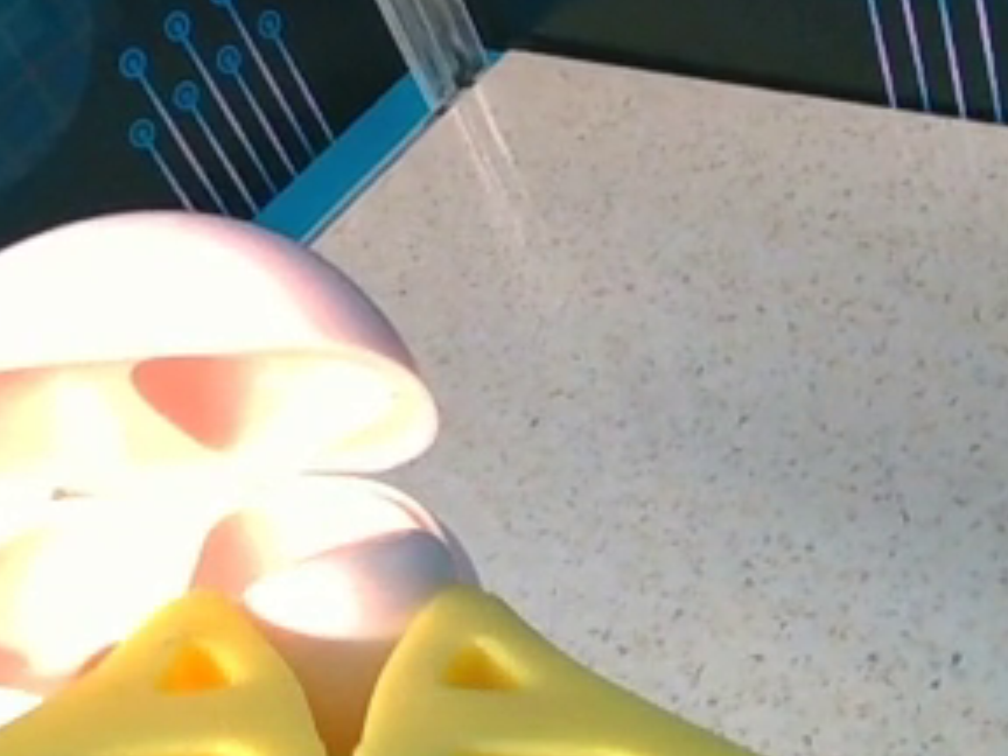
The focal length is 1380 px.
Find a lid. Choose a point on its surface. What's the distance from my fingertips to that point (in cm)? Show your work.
Where the fingertips would meet: pixel (347, 687), depth ≈ 9.3 cm
Lid: pixel (138, 348), depth ≈ 10.0 cm
Forward = object depth − fingertip depth = 10.0 − 9.3 = 0.7 cm
Right of the fingertips ≈ -1.5 cm
Down from the fingertips ≈ -2.2 cm
Distance = √(forward² + right² + down²) = √(0.7² + (-1.5)² + (-2.2)²) = 2.8 cm
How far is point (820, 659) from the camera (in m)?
0.48
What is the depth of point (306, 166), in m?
0.90
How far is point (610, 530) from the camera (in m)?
0.57
